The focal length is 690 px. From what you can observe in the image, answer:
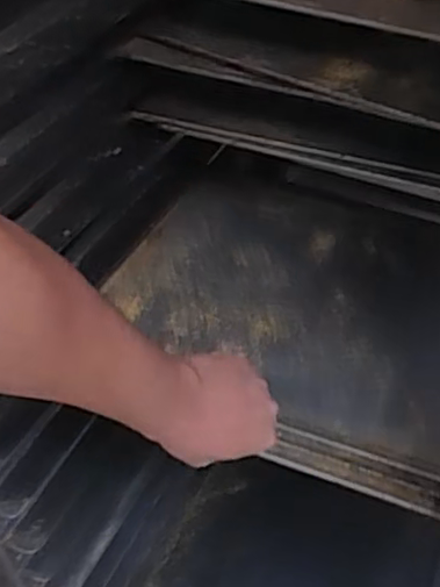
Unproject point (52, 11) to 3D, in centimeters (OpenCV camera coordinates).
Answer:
(-12.5, -21.6, 57.0)

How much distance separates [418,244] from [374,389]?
25.0 centimetres

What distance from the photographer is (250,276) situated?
0.738 m

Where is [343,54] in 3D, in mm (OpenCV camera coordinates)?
(116, -220, 648)

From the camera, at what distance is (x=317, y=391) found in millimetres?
634

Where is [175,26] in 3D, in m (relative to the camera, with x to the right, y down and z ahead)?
(-0.039, -0.254, 0.694)

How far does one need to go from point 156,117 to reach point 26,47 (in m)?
0.169

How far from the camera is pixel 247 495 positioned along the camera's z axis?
113.1 centimetres

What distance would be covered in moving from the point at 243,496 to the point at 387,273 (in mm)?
534

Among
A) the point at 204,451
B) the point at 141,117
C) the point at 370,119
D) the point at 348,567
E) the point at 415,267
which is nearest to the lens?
the point at 204,451

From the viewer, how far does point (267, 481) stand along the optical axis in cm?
114.7

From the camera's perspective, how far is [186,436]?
519 millimetres

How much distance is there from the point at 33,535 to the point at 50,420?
115mm

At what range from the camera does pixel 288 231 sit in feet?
2.636

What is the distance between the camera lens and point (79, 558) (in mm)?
817

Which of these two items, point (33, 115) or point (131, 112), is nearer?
point (33, 115)

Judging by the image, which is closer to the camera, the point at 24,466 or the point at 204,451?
the point at 204,451

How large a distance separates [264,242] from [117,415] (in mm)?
372

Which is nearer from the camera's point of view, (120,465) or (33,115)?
(33,115)

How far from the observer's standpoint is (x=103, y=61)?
24.43 inches

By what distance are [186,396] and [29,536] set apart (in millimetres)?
315

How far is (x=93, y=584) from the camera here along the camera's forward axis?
2.850 feet

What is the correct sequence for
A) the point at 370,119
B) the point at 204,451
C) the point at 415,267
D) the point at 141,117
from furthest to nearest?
the point at 415,267
the point at 141,117
the point at 370,119
the point at 204,451
